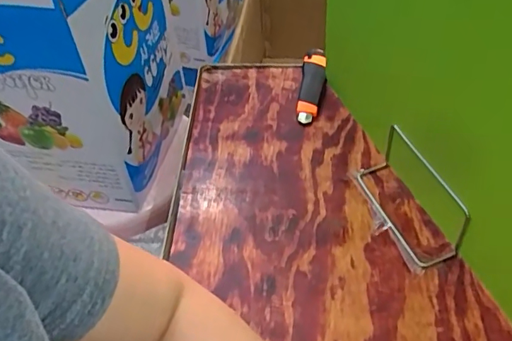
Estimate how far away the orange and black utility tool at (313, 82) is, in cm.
72.4
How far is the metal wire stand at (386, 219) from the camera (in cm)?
54.4
